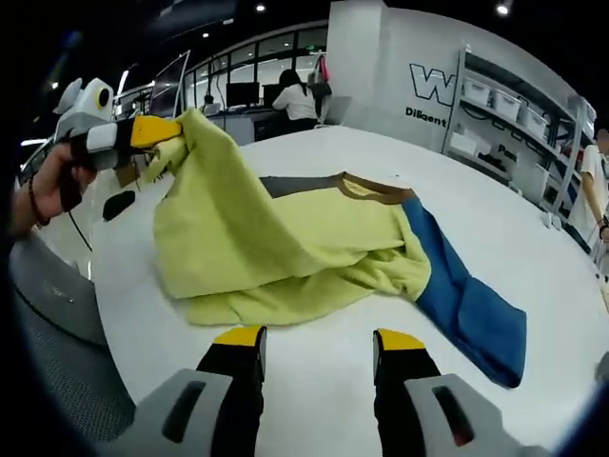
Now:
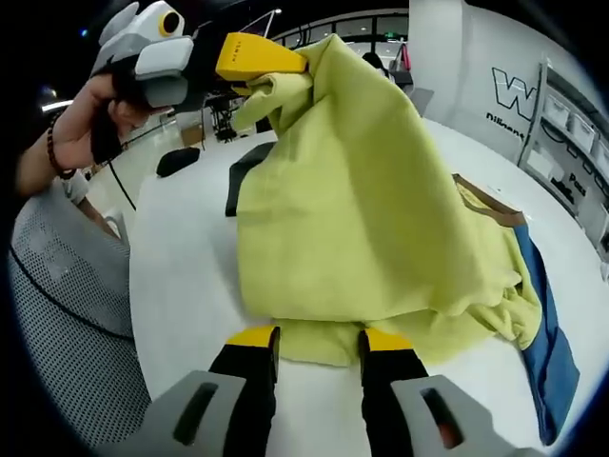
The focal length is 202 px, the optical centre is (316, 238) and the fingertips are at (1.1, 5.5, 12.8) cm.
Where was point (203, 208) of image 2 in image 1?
[140, 240]
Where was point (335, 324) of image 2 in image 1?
[227, 294]
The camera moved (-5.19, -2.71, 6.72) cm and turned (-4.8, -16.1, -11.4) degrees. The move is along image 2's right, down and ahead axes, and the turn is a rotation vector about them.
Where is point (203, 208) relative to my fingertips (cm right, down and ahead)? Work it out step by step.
Same point in image 1: (140, 240)
Lens distortion: too large to triangulate
Estimated depth ≈ 21.1 cm
Right of the camera ≈ -13.5 cm
Down from the camera ≈ -3.6 cm
Offset = (right, down, depth) - fingertips = (-13.5, -3.6, 21.1) - (1.1, 5.5, 12.8) = (-14.6, -9.1, 8.3) cm
Between the fingers? no
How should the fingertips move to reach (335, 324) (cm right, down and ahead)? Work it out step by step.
Same point in image 1: (227, 294)
Lens distortion: small
Without the rotation = (227, 294) rotated by (4.8, 16.1, 11.4) degrees = (283, 261)
Disparity in y = 261 - 324 = -63 px
Pixels from centre = 261 - 238 = 23 px
Depth = (focal length × move down - pixels from centre × move ahead) / disparity = (202 × (-2.71) - 23 × 6.72) / (-63) = (-547.42 - 154.56) / (-63) = -701.98 / (-63) = 11.1 cm
Right of the camera ≈ 1.1 cm
Down from the camera ≈ 5.1 cm
Offset = (right, down, depth) - fingertips = (1.1, 5.1, 11.1) - (1.1, 5.5, 12.8) = (0.0, -0.4, -1.7) cm
Between the fingers? yes
